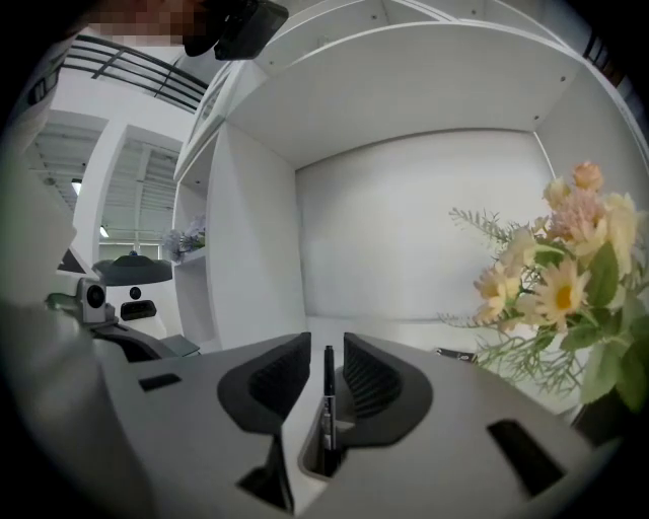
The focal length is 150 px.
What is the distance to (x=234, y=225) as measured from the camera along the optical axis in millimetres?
234

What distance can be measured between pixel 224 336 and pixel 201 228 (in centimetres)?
25.3

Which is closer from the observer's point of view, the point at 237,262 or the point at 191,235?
the point at 237,262

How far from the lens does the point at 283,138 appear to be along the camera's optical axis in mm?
284

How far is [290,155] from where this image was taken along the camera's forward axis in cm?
34.8

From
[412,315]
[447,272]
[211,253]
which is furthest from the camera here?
[412,315]

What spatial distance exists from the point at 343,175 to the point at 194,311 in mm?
557

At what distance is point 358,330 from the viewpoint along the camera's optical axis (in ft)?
1.09

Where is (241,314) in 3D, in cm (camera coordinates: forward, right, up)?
(23.0, -14.3, -9.2)

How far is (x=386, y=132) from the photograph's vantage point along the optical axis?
0.28 m

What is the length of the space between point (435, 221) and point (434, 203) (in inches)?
1.57

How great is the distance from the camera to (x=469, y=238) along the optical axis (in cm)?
24.3

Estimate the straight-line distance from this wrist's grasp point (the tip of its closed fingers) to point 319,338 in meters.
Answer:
0.31

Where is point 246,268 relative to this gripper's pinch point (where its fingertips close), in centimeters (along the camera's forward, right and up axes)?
(14.4, -13.4, 3.9)

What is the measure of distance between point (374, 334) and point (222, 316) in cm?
30.0

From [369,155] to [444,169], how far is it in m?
0.18

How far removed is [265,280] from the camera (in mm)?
286

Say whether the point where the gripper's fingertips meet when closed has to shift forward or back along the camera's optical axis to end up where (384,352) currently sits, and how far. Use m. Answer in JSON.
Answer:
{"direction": "back", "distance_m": 0.032}

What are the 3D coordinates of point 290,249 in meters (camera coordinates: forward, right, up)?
(0.365, -0.089, 0.025)

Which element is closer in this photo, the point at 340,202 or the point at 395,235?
the point at 395,235

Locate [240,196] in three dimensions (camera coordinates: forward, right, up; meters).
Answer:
(0.245, -0.157, 0.116)

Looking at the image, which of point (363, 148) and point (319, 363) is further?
point (363, 148)

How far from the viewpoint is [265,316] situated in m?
0.27

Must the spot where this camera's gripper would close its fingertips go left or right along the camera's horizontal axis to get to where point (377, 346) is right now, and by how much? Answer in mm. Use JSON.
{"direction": "right", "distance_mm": 38}

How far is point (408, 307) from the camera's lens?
11.81 inches

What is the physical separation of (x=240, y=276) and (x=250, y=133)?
0.30 m

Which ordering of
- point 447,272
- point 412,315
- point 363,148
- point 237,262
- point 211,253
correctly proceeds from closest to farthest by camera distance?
point 211,253, point 237,262, point 447,272, point 412,315, point 363,148
